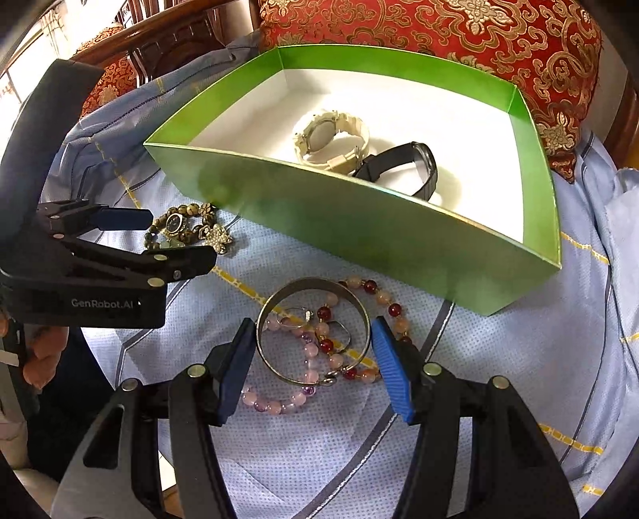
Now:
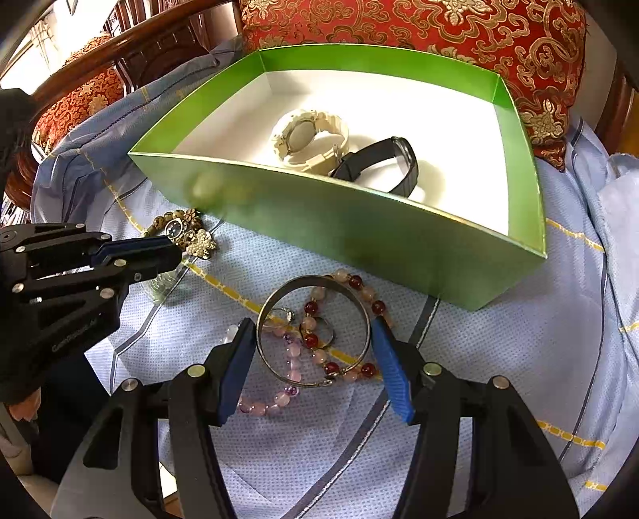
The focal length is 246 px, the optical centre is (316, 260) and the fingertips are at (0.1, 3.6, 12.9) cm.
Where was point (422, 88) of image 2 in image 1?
[440, 94]
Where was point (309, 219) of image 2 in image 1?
[328, 218]
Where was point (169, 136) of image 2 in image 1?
[185, 128]
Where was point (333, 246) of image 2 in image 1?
[352, 247]
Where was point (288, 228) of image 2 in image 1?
[306, 227]
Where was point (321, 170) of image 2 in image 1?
[342, 170]
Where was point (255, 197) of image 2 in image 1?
[273, 193]
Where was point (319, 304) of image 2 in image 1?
[332, 310]
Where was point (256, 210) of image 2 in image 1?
[274, 207]
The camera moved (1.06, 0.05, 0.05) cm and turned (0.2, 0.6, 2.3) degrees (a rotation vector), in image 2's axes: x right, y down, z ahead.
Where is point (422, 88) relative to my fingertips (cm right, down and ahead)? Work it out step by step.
Match in image 1: (440, 94)
Lens distortion: too large to triangulate
Depth ≈ 18.6 cm
Right of the camera ≈ 10.7 cm
Down from the camera ≈ -17.3 cm
From the fingertips = (right, down, depth) - fingertips = (10.7, -17.3, 18.6) - (0.1, 3.6, 12.9) = (10.6, -20.9, 5.7) cm
Between the fingers? no
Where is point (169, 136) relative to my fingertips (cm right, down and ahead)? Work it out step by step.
Match in image 1: (185, 128)
Lens distortion: too large to triangulate
Depth ≈ 17.6 cm
Right of the camera ≈ -13.6 cm
Down from the camera ≈ -11.4 cm
From the fingertips = (right, down, depth) - fingertips = (-13.6, -11.4, 17.6) - (0.1, 3.6, 12.9) = (-13.7, -15.0, 4.7) cm
Between the fingers? no
